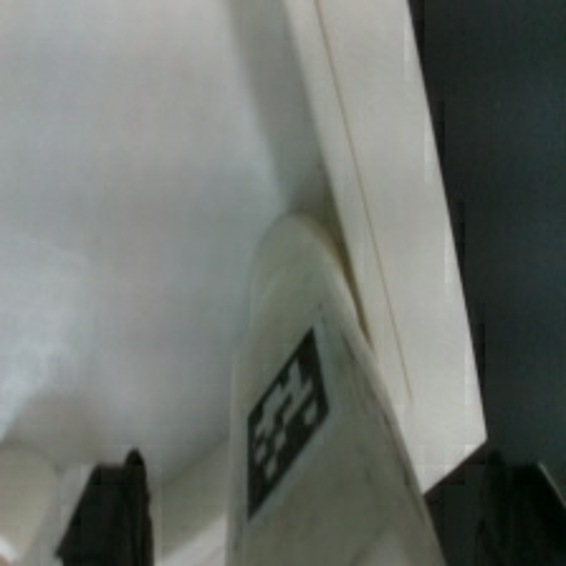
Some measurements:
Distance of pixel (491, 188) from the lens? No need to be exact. In camera coordinates, pixel (491, 188) has a depth of 0.15 m.
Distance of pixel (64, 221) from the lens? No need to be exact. In camera coordinates, pixel (64, 221) has a depth of 0.14 m.
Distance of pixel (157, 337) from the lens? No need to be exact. In camera coordinates, pixel (157, 337) has a depth of 0.15 m.
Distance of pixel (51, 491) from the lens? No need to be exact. In camera coordinates, pixel (51, 491) has a depth of 0.15 m.
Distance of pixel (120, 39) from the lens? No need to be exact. In camera coordinates, pixel (120, 39) has a depth of 0.13 m.
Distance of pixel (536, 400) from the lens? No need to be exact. In camera coordinates, pixel (536, 400) has a depth of 0.17 m.
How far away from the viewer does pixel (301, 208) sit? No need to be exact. The camera's distance to pixel (301, 208) comes out to 0.14 m.
